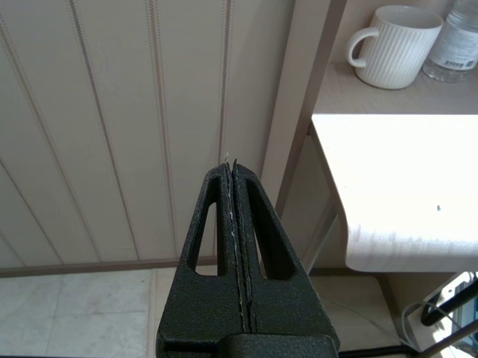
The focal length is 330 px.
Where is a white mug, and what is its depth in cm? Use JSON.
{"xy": [400, 36], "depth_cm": 49.0}
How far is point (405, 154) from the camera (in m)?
0.448
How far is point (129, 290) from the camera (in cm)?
115.7
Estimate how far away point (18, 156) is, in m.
0.785
